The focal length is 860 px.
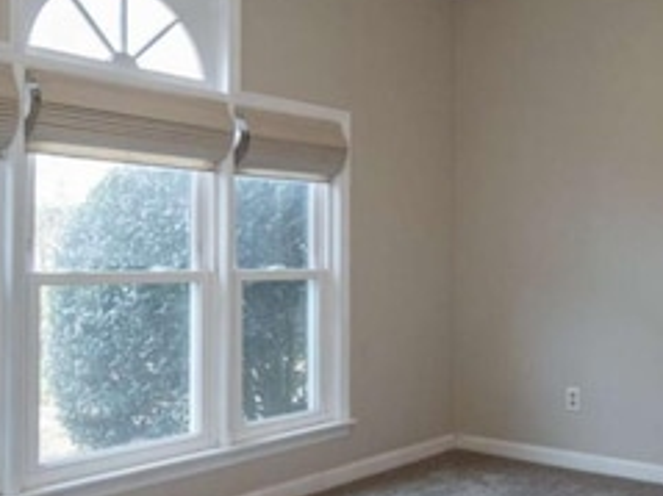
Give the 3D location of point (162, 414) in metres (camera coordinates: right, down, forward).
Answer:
(-0.65, 0.66, 3.56)

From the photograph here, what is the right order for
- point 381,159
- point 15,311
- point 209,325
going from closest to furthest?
point 15,311
point 209,325
point 381,159

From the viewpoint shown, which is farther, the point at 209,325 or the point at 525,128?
the point at 525,128

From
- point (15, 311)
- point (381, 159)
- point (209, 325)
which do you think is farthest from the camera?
point (381, 159)

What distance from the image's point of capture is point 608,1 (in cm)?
416

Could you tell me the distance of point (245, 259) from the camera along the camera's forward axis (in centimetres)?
386

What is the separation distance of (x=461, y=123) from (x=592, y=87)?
81 centimetres

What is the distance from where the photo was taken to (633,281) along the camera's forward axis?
13.4 ft

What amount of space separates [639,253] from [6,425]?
9.29ft

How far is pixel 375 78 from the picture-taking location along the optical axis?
171 inches

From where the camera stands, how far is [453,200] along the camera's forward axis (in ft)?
15.8

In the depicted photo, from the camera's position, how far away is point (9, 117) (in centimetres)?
299

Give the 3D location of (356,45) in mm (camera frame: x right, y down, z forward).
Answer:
(142, -1003, 4242)

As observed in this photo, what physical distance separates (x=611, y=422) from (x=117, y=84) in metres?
2.77

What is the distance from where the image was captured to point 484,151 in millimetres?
4676

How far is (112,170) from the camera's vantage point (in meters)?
3.41

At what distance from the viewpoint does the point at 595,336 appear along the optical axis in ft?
13.8

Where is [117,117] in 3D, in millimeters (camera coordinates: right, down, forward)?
(-758, -478, 3252)

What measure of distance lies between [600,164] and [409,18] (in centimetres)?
128

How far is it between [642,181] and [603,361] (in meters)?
0.93

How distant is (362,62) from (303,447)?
74.2 inches
